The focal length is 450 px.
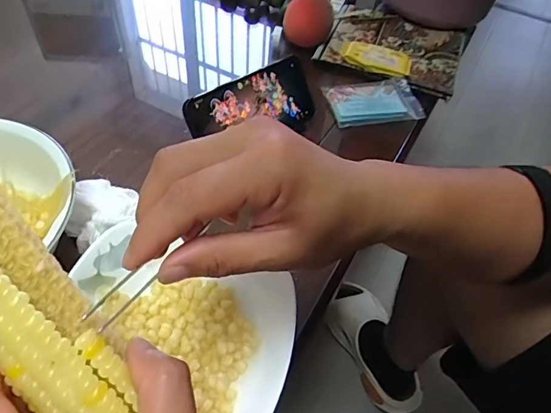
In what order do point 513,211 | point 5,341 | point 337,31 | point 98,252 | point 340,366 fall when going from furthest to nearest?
point 340,366 → point 337,31 → point 98,252 → point 513,211 → point 5,341

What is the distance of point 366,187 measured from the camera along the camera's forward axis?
238 mm

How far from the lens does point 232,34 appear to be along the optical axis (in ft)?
7.900

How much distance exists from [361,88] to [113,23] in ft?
7.142

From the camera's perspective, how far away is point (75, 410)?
186 mm

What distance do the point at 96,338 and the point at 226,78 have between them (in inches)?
109.44

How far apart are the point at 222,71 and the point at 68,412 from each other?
2.748 m

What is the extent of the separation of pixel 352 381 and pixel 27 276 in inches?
30.87

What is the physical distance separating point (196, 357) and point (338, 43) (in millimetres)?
506

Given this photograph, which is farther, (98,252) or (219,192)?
(98,252)

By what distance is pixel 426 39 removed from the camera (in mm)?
696

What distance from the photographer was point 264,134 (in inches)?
8.58

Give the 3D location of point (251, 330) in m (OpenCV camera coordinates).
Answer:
(-0.019, 0.100, 0.362)

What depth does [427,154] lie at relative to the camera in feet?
4.646

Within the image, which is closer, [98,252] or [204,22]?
[98,252]

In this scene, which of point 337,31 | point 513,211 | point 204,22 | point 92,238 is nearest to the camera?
point 513,211

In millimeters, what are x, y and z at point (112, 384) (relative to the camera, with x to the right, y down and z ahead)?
(-70, 76, 193)

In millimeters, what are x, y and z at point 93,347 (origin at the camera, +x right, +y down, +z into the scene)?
(-78, 60, 192)

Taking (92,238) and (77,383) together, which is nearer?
(77,383)

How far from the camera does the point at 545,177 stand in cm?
34.0

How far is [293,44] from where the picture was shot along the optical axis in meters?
0.680

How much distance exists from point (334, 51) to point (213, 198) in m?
0.509

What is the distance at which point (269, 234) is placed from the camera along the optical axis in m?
0.227
